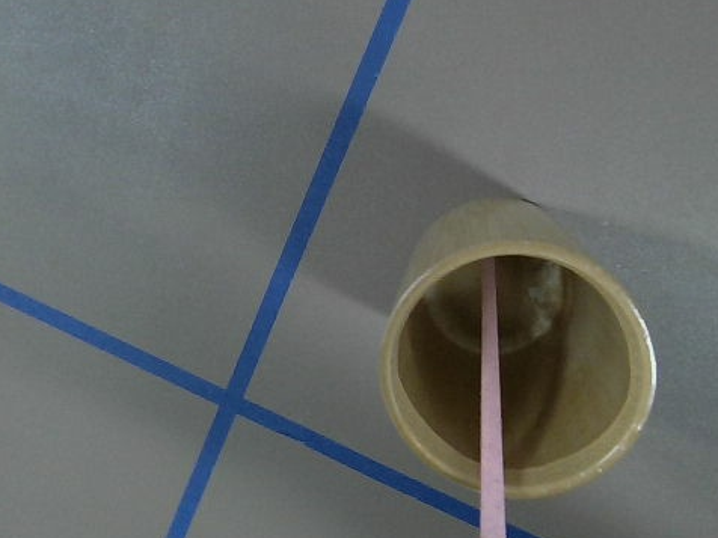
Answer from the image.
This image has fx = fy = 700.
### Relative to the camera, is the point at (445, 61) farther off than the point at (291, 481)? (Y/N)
N

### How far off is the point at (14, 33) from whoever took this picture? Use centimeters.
33 cm

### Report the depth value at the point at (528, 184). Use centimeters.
32 cm

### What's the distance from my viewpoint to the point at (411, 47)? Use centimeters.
31 cm

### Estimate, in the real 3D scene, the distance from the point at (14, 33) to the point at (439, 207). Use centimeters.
22 cm

